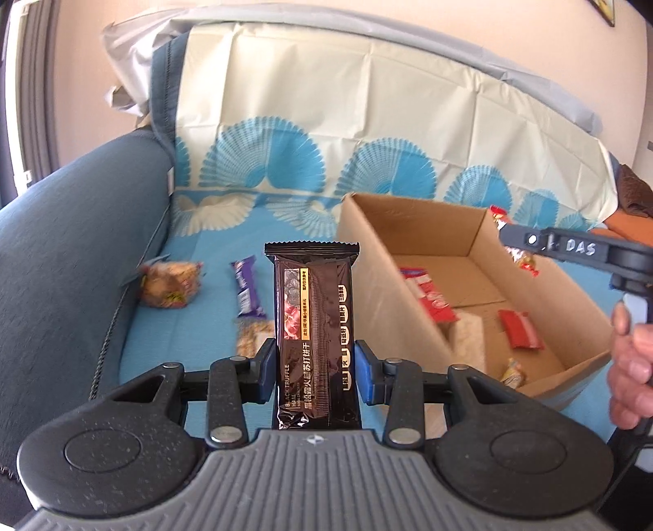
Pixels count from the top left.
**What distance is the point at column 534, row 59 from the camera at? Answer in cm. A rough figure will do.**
Roughly 68 cm.

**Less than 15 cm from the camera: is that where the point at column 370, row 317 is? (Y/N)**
N.

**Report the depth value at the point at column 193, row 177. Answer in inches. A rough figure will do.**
Approximately 22 in.

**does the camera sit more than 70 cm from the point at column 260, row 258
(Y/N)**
N.

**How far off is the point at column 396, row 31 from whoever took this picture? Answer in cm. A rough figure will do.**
About 54 cm from the camera.

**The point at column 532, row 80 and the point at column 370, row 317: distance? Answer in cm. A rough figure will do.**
It comes to 102 cm.

